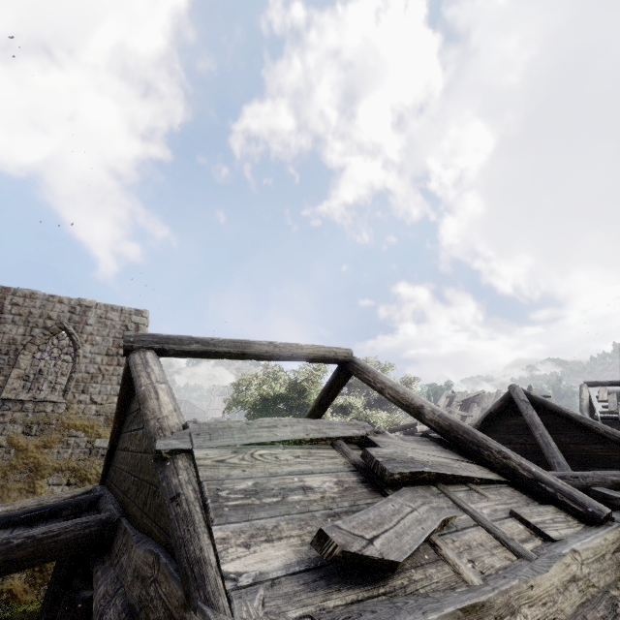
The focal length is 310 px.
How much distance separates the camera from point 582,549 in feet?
10.2

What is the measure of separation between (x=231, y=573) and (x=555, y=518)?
389cm

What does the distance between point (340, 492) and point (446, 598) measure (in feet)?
3.61

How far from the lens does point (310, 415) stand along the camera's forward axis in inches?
342

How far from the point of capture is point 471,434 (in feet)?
16.8

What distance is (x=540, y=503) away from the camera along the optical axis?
408 cm

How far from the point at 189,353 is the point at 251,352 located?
1237 mm

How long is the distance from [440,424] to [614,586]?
8.66 feet

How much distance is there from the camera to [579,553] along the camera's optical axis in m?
3.04

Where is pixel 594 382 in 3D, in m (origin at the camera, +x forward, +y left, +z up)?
(21.25, -19.49, -4.95)

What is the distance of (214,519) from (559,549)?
3.25m

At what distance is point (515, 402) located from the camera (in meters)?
12.1

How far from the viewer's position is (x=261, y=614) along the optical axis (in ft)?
5.54

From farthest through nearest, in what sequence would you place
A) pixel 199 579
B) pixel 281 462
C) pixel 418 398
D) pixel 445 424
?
pixel 418 398 → pixel 445 424 → pixel 281 462 → pixel 199 579

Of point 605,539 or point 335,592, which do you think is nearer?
point 335,592

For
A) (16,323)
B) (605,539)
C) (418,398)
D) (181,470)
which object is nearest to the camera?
(181,470)

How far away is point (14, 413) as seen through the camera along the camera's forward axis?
11641 millimetres

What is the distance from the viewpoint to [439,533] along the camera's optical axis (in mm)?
2818

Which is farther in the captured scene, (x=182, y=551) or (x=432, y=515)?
(x=432, y=515)

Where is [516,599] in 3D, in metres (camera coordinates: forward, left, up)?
(2.30, -1.53, -2.14)

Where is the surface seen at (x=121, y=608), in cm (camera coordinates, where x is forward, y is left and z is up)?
(259, 157, -249)

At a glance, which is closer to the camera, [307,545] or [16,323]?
[307,545]

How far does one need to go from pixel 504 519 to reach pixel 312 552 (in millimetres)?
2477
